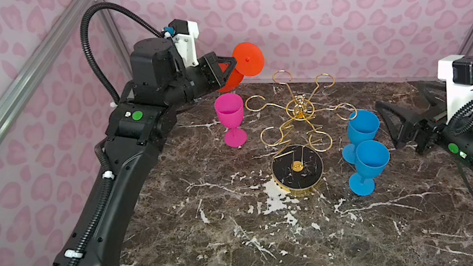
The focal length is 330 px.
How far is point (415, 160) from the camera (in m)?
1.014
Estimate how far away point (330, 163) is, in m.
1.005
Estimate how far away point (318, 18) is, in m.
1.065
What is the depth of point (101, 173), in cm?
44.3
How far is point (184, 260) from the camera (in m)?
0.833
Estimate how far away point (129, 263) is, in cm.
82.9
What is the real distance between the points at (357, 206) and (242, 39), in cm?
65.3
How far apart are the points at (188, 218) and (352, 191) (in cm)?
47.1
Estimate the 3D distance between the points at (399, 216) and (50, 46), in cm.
98.4
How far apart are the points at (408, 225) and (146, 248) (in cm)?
69.9
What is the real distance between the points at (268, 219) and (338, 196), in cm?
20.8
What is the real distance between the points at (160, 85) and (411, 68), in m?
0.997
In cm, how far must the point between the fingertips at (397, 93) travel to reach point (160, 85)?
38.3
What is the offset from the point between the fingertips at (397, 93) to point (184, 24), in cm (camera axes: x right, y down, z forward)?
-37.1, -13.1, 6.7
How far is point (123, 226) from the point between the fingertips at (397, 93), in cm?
45.7
